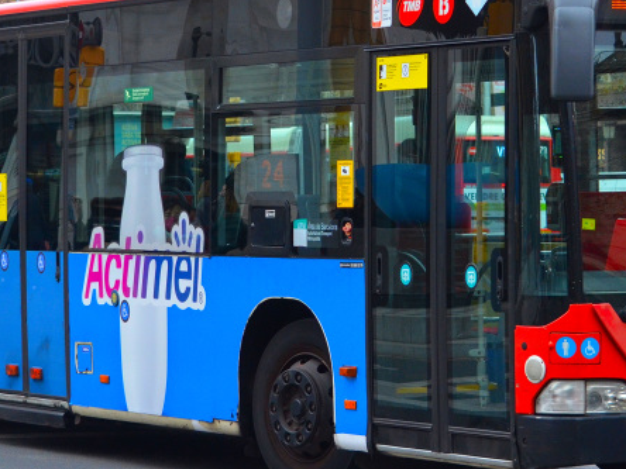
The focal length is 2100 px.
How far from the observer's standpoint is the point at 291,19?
11.4m

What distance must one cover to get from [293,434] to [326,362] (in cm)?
49

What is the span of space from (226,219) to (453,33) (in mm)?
2115

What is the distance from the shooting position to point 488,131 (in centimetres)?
1008

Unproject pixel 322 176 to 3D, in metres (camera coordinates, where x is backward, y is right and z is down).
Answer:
(-11.07, 0.05, -0.30)

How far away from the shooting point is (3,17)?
14.0m

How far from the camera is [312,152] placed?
1114cm

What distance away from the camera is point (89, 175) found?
13.0 meters

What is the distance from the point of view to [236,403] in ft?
39.0

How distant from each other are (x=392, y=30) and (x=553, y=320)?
6.25 feet

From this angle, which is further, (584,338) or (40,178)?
(40,178)

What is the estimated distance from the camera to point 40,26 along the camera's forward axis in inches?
537

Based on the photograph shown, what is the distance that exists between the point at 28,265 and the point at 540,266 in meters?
4.86

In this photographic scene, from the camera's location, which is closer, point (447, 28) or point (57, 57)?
point (447, 28)

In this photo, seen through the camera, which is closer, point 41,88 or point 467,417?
point 467,417

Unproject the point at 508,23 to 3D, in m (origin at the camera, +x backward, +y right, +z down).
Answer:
(-9.99, 0.93, -1.01)

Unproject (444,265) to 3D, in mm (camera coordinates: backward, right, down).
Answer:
(-10279, 645, 152)

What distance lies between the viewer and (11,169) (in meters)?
13.8

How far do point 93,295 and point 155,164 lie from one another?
1.08 metres

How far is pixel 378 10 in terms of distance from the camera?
1084cm

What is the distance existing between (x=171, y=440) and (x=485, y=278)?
5476mm
